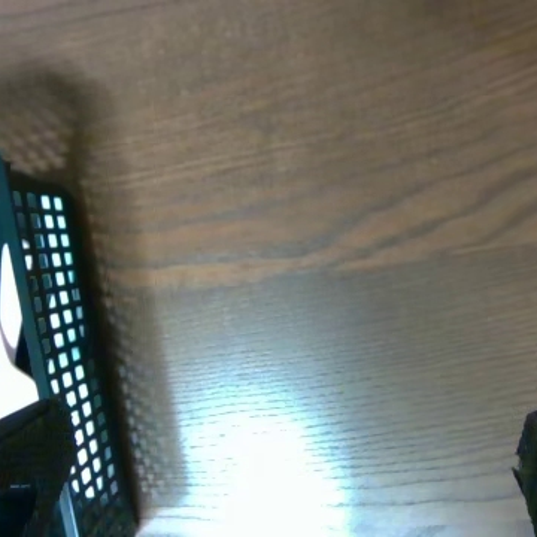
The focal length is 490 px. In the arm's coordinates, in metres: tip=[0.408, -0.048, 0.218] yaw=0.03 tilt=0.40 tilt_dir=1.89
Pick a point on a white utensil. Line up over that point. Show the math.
White utensil: at (14, 387)
Going straight down, the gripper lands at: (336, 303)
Offset right in the image ≈ -0.223 m
Offset up in the image ≈ -0.061 m
Image right, in the arm's axes = (cos(yaw), sin(yaw)) = (cos(0.03), sin(0.03)) = (1.000, 0.030)
Image up, in the arm's axes = (-sin(yaw), cos(yaw)) = (-0.030, 1.000)
Move = offset right × image right + offset up × image up = -0.223 × (1.000, 0.030) + (-0.061) × (-0.030, 1.000) = (-0.221, -0.068) m
Target = tip + move = (0.408, -0.048) + (-0.221, -0.068) = (0.187, -0.116) m
Length of the move = √((-0.221)² + (-0.068)²) = 0.231 m
Lined up to begin with (within 0.02 m)? 0.231 ≥ 0.02, so no
